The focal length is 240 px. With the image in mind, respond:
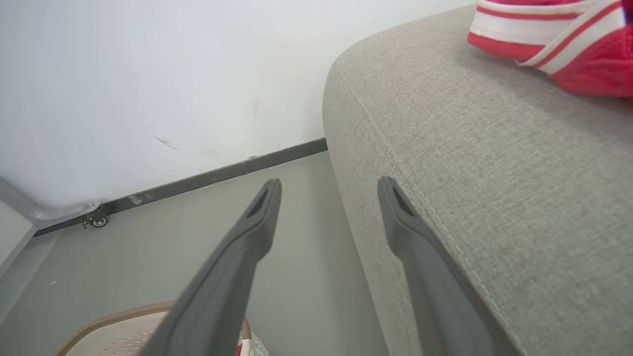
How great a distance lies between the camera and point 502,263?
11.1 centimetres

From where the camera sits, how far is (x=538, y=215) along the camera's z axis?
11.0 centimetres

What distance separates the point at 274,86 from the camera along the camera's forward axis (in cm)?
61.2

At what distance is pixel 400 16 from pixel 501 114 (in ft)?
1.702

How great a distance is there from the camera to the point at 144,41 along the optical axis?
0.501m

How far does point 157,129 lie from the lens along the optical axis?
0.634m

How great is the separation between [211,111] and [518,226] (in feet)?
2.149

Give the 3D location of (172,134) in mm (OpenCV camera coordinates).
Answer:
(-378, -112, 651)

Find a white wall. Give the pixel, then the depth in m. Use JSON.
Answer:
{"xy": [148, 73], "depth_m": 0.544}

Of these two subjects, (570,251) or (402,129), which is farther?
(402,129)

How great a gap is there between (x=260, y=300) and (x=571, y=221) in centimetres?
48.0

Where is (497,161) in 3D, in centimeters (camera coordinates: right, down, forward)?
(10.0, -0.8, 13.4)

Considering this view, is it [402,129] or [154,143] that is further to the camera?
[154,143]

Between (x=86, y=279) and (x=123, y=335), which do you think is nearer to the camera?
(x=123, y=335)

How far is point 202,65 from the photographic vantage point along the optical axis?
1.807 ft

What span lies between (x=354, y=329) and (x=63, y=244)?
2.960 feet

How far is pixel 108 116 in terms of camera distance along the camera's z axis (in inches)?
23.26

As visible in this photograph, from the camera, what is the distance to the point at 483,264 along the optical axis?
0.379 feet
